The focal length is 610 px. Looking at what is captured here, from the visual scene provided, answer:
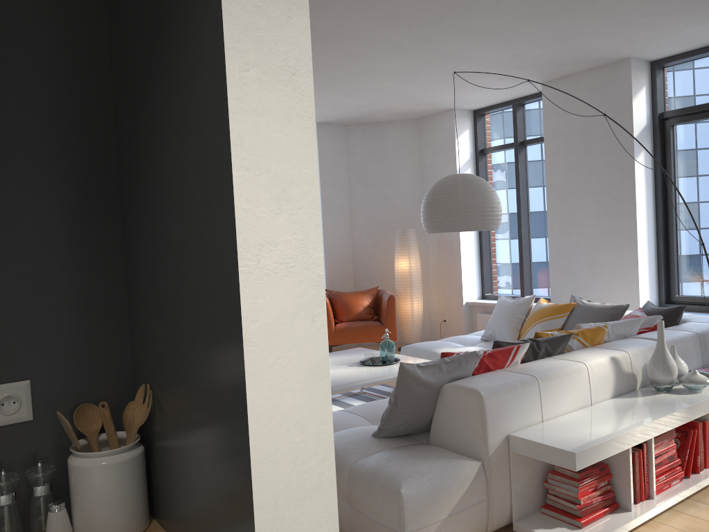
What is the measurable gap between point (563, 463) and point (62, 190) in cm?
225

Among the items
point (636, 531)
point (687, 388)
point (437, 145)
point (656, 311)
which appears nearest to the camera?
point (636, 531)

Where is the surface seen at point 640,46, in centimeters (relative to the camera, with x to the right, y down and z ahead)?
(251, -192, 539)

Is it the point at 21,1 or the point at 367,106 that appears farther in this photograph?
the point at 367,106

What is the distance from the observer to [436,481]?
264 centimetres

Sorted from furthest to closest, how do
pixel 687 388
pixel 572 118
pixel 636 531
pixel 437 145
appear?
1. pixel 437 145
2. pixel 572 118
3. pixel 687 388
4. pixel 636 531

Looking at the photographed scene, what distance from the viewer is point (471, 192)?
170 inches

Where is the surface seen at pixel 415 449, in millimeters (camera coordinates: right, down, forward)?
(287, 869, 2904)

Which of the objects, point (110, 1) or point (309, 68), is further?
point (110, 1)

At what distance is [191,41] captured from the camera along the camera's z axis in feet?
3.25

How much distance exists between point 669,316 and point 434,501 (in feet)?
8.91

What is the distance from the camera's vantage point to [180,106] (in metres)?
1.05

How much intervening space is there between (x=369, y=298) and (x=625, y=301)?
2.90 metres

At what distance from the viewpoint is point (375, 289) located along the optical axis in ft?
25.0

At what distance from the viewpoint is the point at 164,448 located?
4.11ft

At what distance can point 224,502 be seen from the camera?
1013 millimetres

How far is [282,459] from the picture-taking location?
3.12 ft

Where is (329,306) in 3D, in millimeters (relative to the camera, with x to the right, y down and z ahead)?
(-291, 467, 7077)

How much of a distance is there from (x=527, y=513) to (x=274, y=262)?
8.25 feet

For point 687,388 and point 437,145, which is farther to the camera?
point 437,145

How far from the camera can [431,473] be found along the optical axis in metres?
2.66

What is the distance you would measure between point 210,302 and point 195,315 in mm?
73

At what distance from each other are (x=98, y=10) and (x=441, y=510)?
7.39 feet
